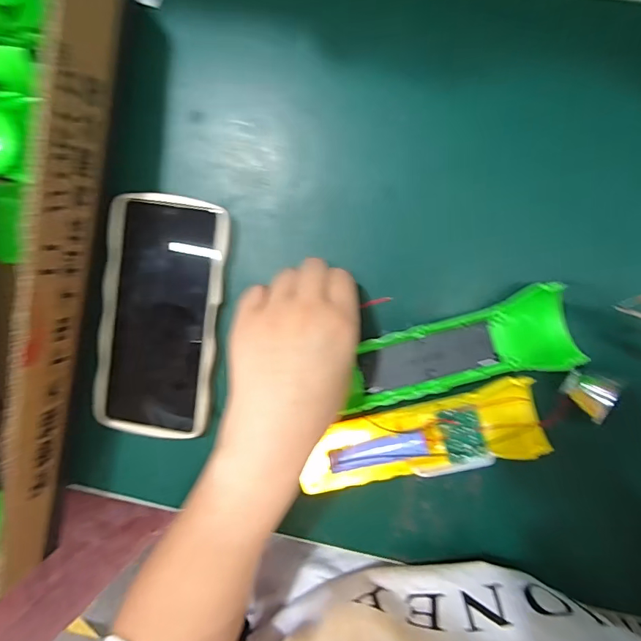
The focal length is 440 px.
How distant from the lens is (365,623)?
0.863 ft

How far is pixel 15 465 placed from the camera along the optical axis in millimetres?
267

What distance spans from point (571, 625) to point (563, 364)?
146 millimetres

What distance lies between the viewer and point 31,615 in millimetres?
376

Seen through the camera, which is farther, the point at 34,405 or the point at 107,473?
the point at 107,473

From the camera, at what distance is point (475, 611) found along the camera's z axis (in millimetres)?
267

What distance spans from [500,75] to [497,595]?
493 mm

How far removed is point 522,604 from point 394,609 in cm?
7.5

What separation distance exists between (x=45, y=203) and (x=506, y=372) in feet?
0.948

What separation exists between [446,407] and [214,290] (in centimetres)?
17.6

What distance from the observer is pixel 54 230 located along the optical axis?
0.259 meters

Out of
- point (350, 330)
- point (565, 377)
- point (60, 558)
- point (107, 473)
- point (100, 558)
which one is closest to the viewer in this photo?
point (350, 330)

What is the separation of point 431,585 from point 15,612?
0.334 meters

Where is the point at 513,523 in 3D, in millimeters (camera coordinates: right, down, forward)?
(137, 144, 315)

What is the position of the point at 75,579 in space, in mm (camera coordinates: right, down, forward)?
(-247, 261, 448)

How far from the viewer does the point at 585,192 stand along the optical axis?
0.528 meters

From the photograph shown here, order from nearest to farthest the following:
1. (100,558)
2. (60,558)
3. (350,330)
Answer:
(350,330) < (60,558) < (100,558)

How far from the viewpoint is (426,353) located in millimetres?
302

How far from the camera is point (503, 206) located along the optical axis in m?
0.602

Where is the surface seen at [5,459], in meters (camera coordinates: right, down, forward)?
(-0.185, 0.081, 0.261)

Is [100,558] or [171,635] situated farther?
[100,558]

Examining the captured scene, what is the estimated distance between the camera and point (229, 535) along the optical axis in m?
0.242

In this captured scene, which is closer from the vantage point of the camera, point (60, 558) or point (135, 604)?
point (135, 604)
